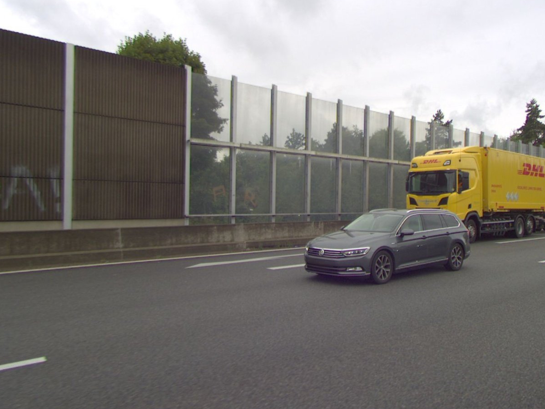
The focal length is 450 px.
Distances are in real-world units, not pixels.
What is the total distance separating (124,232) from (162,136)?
3.89 metres

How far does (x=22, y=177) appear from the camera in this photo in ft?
43.9

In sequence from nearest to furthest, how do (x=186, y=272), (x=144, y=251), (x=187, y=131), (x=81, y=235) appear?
1. (x=186, y=272)
2. (x=81, y=235)
3. (x=144, y=251)
4. (x=187, y=131)

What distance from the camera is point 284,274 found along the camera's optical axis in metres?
9.89

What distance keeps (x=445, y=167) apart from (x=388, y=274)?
35.4 ft

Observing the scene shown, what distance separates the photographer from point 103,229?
13.3 meters

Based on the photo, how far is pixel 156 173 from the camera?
51.9 ft

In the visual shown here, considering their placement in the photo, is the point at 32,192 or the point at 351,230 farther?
the point at 32,192

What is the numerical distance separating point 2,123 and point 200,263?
6847mm

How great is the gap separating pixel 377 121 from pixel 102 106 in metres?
13.9

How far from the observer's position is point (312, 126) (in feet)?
66.2

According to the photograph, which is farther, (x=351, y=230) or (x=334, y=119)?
(x=334, y=119)

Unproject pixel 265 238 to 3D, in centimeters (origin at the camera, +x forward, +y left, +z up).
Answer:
(1635, 25, -118)

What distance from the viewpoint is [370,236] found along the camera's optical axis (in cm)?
860

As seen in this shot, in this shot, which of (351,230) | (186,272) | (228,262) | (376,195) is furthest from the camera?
(376,195)

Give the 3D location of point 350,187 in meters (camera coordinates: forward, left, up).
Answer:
(49.91, -8.75, 1.78)

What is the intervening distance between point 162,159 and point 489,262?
10904 mm

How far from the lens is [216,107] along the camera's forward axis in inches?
786

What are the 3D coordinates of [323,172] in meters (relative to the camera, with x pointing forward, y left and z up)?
(49.86, -5.72, 3.46)

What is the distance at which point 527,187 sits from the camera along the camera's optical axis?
21.3m

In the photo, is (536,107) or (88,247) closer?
(88,247)

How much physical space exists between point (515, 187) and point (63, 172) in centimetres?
1877

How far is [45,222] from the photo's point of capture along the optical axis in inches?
546
